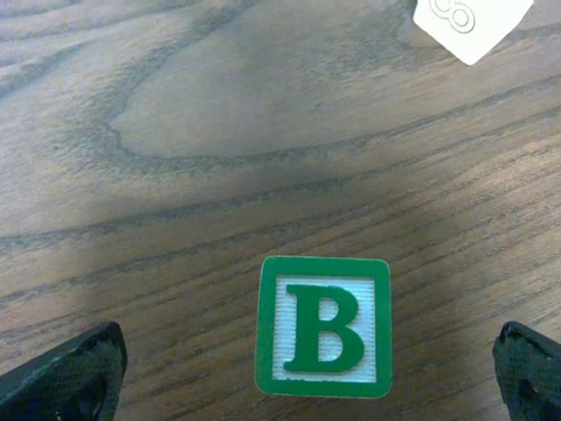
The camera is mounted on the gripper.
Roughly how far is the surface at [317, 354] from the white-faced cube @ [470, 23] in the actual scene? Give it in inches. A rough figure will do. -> 5 inches
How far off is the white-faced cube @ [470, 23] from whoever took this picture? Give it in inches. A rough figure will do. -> 5 inches
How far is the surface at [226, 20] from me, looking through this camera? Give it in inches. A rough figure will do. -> 6 inches
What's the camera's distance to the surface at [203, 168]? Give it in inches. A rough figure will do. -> 5 inches
